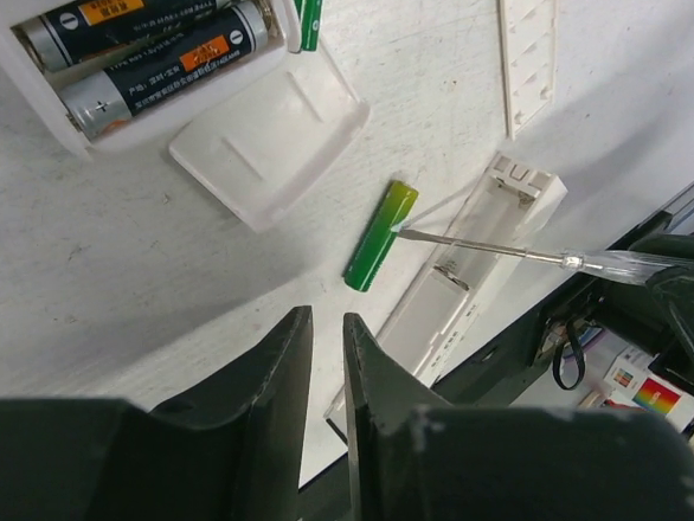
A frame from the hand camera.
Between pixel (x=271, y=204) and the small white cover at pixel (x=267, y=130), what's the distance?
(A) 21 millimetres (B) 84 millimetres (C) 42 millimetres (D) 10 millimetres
A
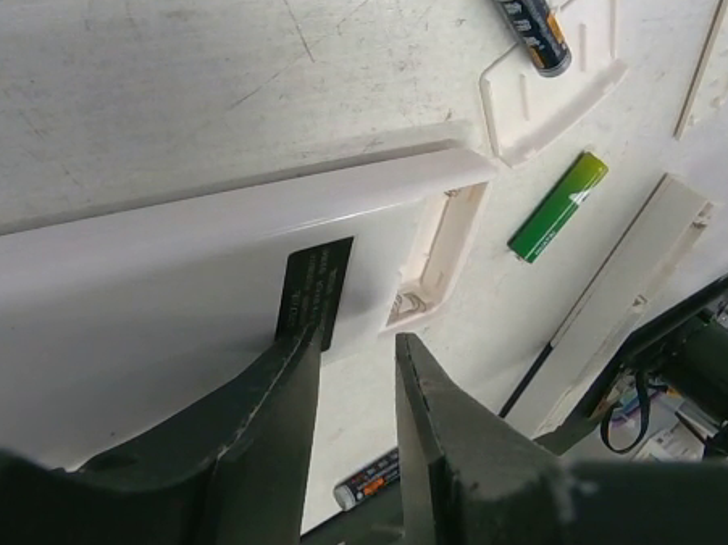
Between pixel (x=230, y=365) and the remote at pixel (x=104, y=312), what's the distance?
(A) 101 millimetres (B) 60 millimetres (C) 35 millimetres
C
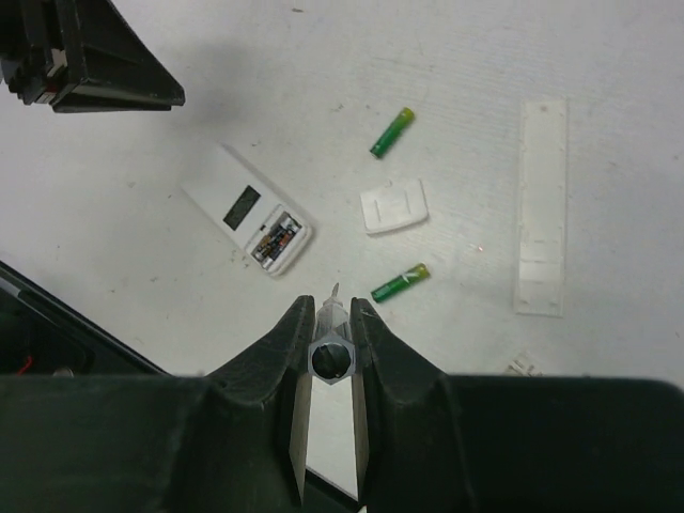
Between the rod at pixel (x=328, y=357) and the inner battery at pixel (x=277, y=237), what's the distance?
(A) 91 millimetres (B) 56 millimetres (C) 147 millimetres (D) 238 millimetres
D
